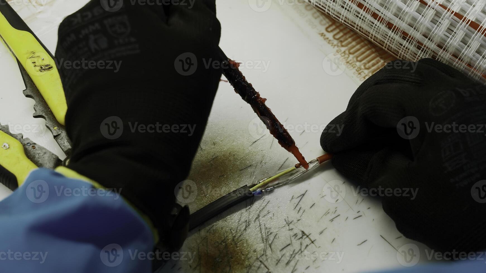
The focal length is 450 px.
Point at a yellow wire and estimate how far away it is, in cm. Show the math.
Position in the image: (272, 179)
Opposite edges: (250, 190), (295, 167)
Size in the image = sqrt((295 - 250)^2 + (190 - 167)^2) = 51 px
True size: about 3.5 cm
Depth = focal length * true size / size in the image = 450 * 3.5 / 51 = 30.9 cm
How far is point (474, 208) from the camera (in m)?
0.25
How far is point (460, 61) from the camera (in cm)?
32.7
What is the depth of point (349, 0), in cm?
35.5
